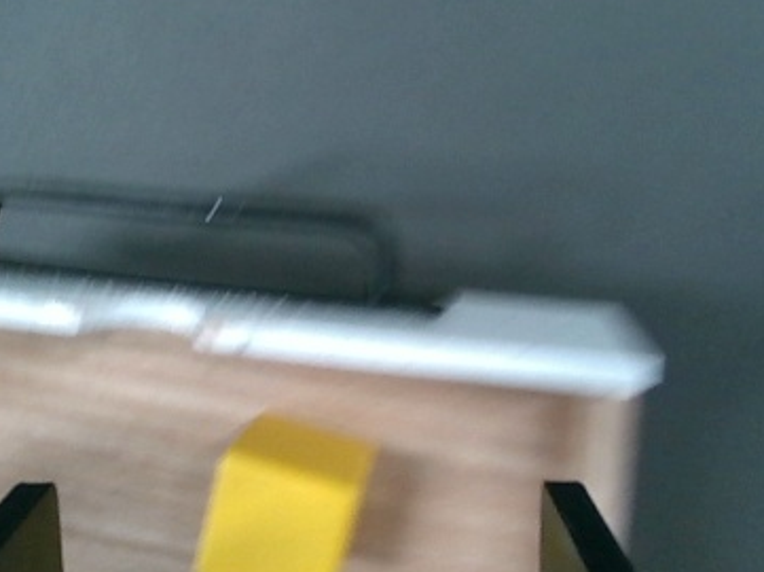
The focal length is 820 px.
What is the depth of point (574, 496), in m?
0.139
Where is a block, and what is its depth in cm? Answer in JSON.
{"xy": [286, 492], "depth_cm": 28.0}
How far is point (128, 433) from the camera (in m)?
0.329
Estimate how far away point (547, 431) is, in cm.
30.8
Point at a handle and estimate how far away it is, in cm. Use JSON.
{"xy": [382, 255], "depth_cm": 28.8}
